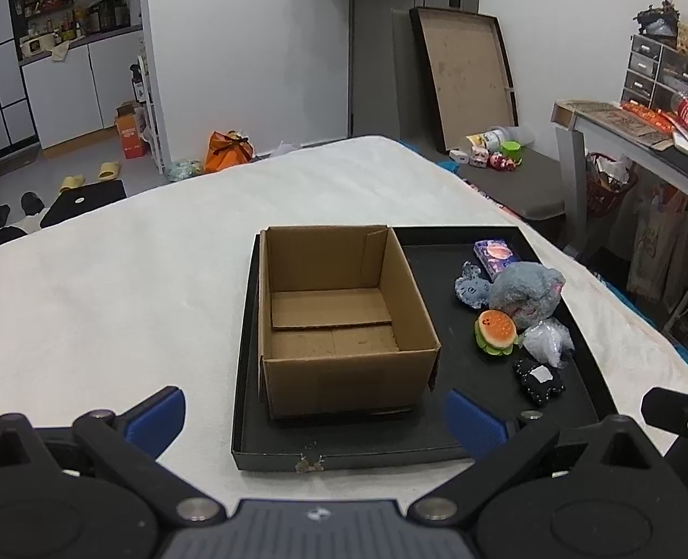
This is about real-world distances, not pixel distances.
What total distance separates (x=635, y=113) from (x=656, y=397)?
0.755 meters

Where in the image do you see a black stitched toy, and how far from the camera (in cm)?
(538, 380), 39.8 cm

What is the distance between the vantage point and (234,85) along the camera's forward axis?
153.8cm

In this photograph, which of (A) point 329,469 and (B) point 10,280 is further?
(B) point 10,280

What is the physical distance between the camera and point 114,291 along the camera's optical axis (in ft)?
1.702

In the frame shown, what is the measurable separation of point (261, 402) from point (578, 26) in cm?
113.1

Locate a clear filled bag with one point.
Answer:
[544, 344]

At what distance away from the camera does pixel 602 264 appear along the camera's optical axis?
91.2 cm

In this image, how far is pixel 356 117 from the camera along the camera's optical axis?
191.1cm

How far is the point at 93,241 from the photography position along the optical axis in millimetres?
615

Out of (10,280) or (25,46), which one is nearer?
(10,280)

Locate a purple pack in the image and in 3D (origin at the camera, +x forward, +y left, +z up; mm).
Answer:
(495, 255), at (552, -217, 35)

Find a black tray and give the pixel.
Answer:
[450,368]

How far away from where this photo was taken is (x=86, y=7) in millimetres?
1954

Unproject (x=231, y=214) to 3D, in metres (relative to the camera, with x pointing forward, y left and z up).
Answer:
(0.674, 0.191, 0.113)

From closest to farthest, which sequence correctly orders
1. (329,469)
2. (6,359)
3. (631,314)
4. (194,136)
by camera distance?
(329,469), (6,359), (631,314), (194,136)

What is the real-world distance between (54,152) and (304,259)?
267.5 cm

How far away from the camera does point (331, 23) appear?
158.2 cm

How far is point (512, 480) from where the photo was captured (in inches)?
2.66

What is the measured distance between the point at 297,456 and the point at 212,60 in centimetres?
160.7

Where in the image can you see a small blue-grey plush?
(472, 287)

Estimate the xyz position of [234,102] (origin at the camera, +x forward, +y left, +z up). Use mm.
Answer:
(1580, 456, 762)

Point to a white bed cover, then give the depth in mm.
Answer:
(76, 311), 483 mm
